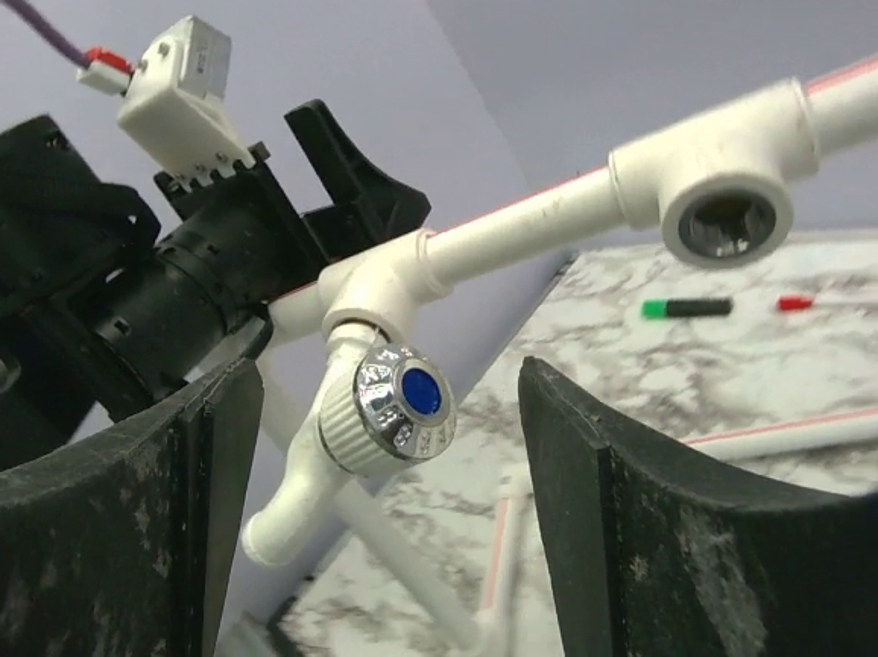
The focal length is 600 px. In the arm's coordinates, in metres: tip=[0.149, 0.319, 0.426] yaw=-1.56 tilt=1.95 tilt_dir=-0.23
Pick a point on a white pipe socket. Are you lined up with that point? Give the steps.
White pipe socket: pixel (707, 178)
Going straight down, the gripper lands: below the image
Error right in the image ~ 0.102 m
Error up in the image ~ 0.051 m
Image right, in the arm's axes = (cos(yaw), sin(yaw)) = (cos(-1.56), sin(-1.56)) = (0.011, -1.000)
Image up, in the arm's axes = (-sin(yaw), cos(yaw)) = (1.000, 0.011)
Move = error right * image right + error up * image up = 0.102 * (0.011, -1.000) + 0.051 * (1.000, 0.011) = (0.052, -0.101) m
Target = tip + move = (0.149, 0.319) + (0.052, -0.101) = (0.201, 0.218) m
Length of the move = sqrt(0.052**2 + (-0.101)**2) = 0.114 m
Lined up (within 0.02 m)? 0.114 >= 0.02, so no
